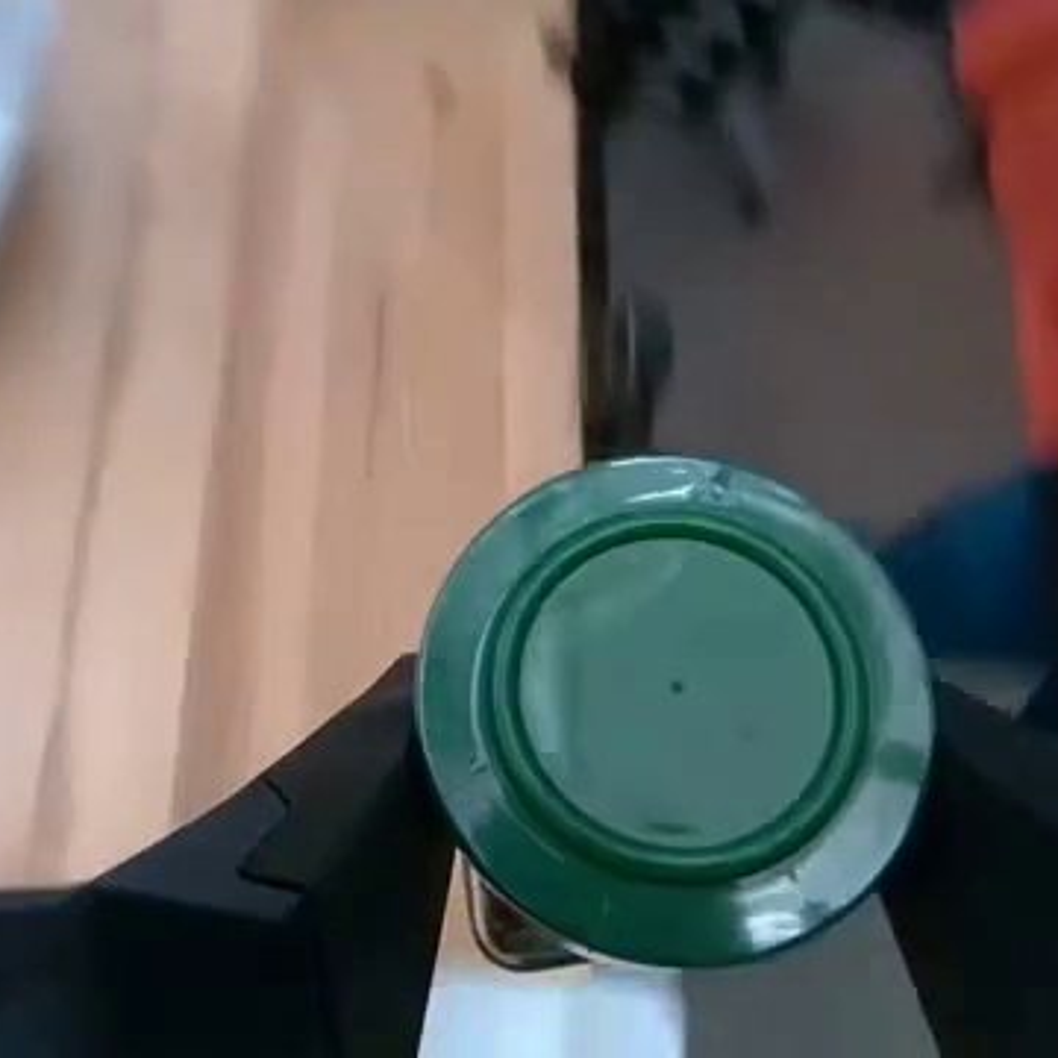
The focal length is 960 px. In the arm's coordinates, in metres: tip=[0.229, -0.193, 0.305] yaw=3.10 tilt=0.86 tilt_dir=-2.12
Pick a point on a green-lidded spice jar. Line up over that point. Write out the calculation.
Green-lidded spice jar: at (674, 706)
Spot straight below the gripper: (636, 705)
Offset right in the picture ≈ -0.014 m, ignoring height (the point only appears right of the landing spot because of the viewpoint)
Offset up in the picture ≈ -0.006 m
Picture right, in the arm's axes = (cos(yaw), sin(yaw)) = (cos(3.10), sin(3.10)) = (-0.999, 0.042)
Picture up, in the arm's axes = (-sin(yaw), cos(yaw)) = (-0.042, -0.999)
Move = offset right · picture right + offset up · picture up = -0.014 · (-0.999, 0.042) + (-0.006) · (-0.042, -0.999) = (0.014, 0.005) m
Goal = tip + move = (0.229, -0.193) + (0.014, 0.005) = (0.243, -0.188) m
Length of the move = √(0.014² + 0.005²) = 0.015 m
Already lined up (within 0.02 m)? 0.015 < 0.02, so yes
